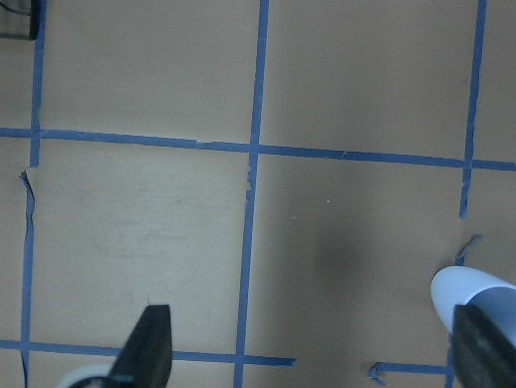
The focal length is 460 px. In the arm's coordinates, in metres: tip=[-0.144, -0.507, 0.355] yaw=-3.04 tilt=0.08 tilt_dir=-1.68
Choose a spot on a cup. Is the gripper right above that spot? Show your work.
Cup: pixel (510, 307)
Going straight down, the gripper lands at: (278, 193)
Offset right in the image: about 0.240 m
Offset up in the image: about -0.115 m
Image right, in the arm's axes = (cos(yaw), sin(yaw)) = (cos(-3.04), sin(-3.04)) = (-0.995, -0.101)
Image up, in the arm's axes = (-sin(yaw), cos(yaw)) = (0.101, -0.995)
Move = offset right * image right + offset up * image up = 0.240 * (-0.995, -0.101) + (-0.115) * (0.101, -0.995) = (-0.250, 0.090) m
Goal = tip + move = (-0.144, -0.507) + (-0.250, 0.090) = (-0.394, -0.417) m
Distance to move = sqrt((-0.250)^2 + 0.090^2) = 0.266 m
Lined up (within 0.02 m)? 0.266 >= 0.02, so no
